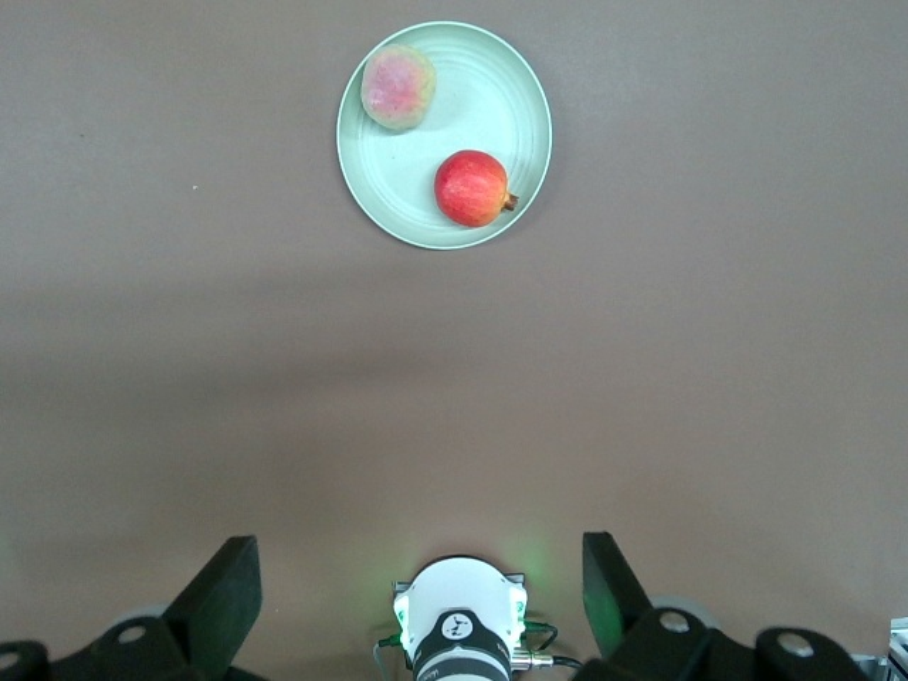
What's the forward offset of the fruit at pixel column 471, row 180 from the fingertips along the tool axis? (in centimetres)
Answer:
39.3 cm along the approach axis.
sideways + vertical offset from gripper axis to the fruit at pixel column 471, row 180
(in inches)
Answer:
The gripper should go 1.1 in right and 6.8 in up.
